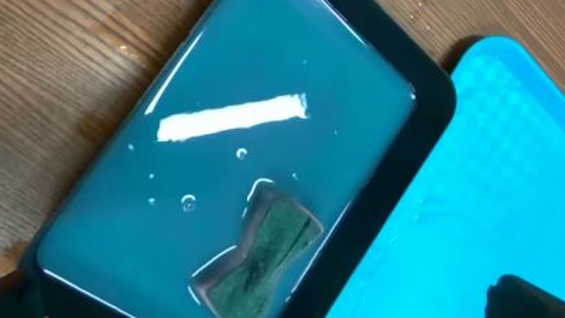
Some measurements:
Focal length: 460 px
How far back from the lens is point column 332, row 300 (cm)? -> 32.3 centimetres
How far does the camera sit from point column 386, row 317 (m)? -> 0.386 metres
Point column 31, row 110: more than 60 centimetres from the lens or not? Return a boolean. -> false
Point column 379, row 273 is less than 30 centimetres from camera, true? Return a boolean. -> false
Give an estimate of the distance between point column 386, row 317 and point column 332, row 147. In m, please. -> 0.152 metres
